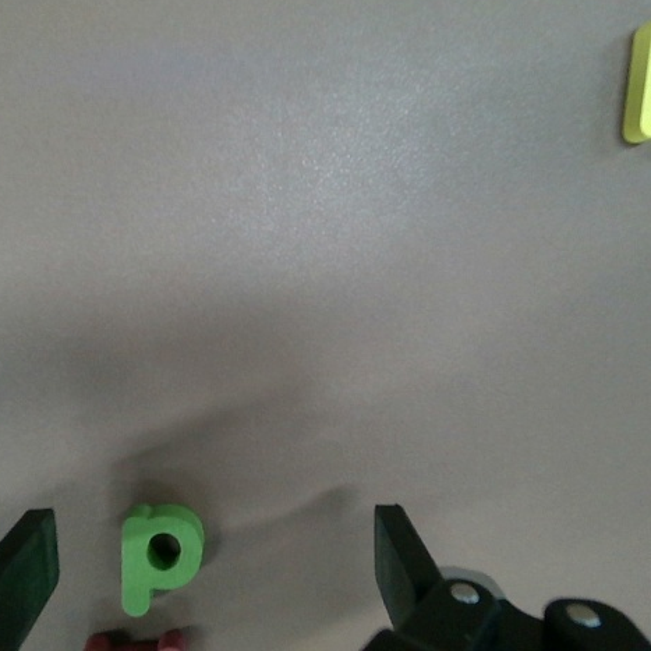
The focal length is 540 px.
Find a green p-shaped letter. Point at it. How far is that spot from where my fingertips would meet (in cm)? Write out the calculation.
Where the fingertips would meet: pixel (216, 515), depth ~ 16.4 cm
Green p-shaped letter: pixel (161, 535), depth ~ 16.8 cm
Ahead = object depth - fingertip depth = 16.8 - 16.4 = 0.4 cm
Right of the fingertips ~ -1.8 cm
Down from the fingertips ~ 0.8 cm
Total distance = sqrt(ahead**2 + right**2 + down**2) = sqrt(0.4**2 + (-1.8)**2 + 0.8**2) = 2.0 cm
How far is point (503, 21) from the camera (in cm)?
15.4
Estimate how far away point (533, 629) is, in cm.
10.0
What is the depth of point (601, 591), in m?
0.175
